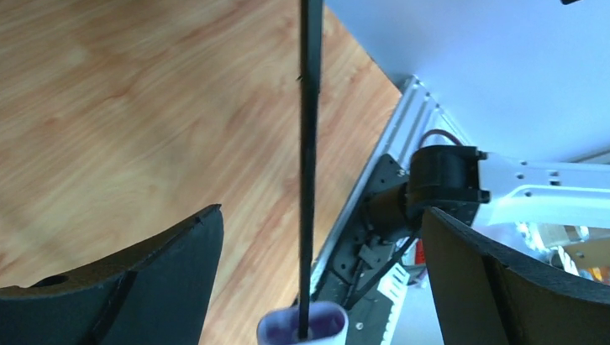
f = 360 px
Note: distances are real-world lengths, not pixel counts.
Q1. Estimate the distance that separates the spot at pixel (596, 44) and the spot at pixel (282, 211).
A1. 19.5 inches

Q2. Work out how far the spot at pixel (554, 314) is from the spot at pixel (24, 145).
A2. 13.1 inches

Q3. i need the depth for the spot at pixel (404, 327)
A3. 17.0 inches

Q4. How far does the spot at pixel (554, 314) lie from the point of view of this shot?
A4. 2.5 inches

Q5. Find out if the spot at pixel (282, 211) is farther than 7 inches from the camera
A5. Yes

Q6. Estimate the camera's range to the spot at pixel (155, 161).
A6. 13.0 inches

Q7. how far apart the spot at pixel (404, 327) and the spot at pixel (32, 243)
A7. 14.9 inches

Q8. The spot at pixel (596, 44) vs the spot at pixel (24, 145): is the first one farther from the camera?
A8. Yes

